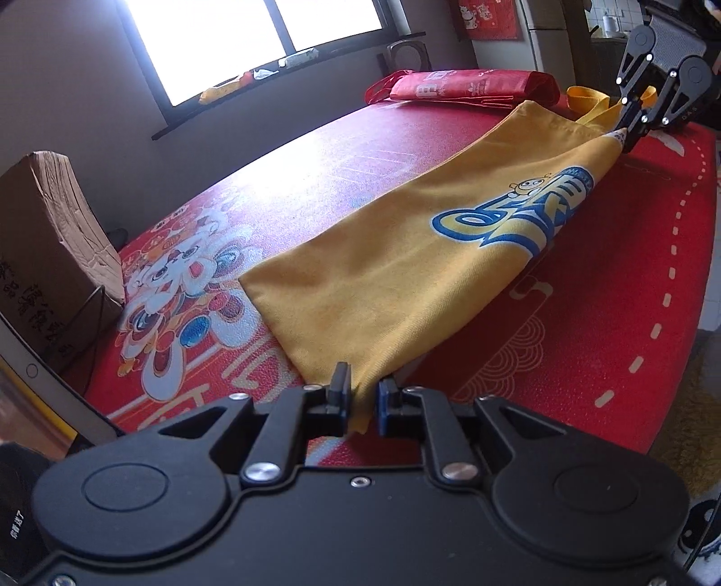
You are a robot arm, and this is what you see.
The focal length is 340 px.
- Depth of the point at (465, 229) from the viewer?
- 23.5 cm or so.
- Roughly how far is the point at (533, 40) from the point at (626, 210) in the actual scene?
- My estimate is 183.6 cm.
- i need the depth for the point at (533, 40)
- Maybe 126.7 cm.
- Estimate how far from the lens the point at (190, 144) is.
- The point at (190, 144) sits about 123.8 cm away.
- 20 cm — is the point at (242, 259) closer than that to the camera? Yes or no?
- No.
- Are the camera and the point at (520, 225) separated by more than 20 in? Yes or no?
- No.
